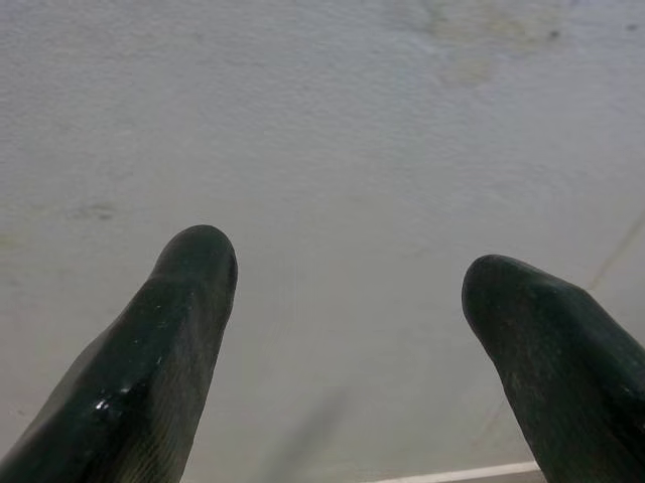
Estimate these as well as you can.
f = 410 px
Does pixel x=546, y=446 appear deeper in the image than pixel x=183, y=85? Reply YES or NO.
NO
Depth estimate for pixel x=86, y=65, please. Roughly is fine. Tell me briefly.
Pixel x=86, y=65 sits about 9in away.
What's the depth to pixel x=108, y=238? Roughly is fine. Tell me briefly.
About 12in from the camera.
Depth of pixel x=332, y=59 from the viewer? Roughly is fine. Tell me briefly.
The depth is 10in.
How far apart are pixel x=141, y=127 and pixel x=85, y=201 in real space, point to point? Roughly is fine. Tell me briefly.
About 3in, straight-line.
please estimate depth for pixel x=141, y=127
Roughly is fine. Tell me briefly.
Roughly 10in.
